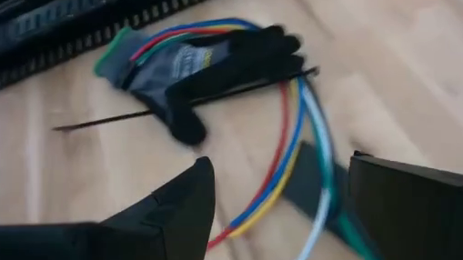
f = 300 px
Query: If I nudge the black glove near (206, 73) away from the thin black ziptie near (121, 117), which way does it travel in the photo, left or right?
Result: right
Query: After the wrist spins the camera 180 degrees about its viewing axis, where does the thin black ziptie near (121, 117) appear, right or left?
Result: right
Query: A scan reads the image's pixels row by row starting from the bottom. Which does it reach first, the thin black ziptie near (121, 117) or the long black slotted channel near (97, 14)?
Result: the thin black ziptie
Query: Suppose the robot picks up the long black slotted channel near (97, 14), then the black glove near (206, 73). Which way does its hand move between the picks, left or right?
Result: right
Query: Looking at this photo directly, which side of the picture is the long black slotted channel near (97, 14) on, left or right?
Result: left
